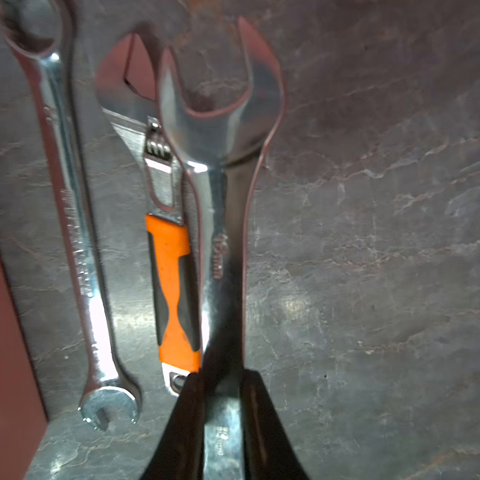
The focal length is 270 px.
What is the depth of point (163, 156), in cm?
14.9
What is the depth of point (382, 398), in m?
0.207
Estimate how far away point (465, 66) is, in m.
0.146
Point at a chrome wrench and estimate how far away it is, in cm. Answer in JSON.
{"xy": [126, 85], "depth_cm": 13.5}
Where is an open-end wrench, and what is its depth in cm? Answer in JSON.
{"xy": [43, 55], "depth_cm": 13.8}
